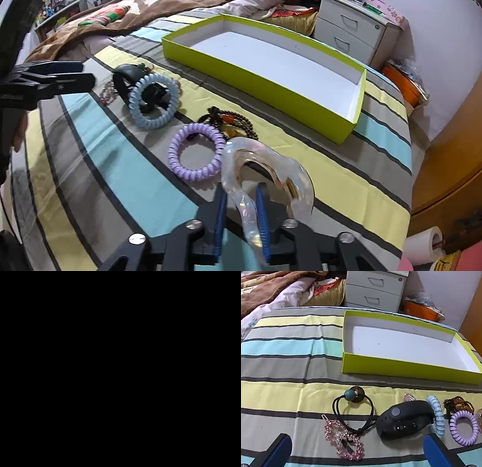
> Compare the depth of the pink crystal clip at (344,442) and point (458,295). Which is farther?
Of the pink crystal clip at (344,442) and point (458,295), the camera is farther from point (458,295).
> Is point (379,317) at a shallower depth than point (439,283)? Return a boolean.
true
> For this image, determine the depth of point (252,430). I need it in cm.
Point (252,430) lies at roughly 14 centimeters from the camera.
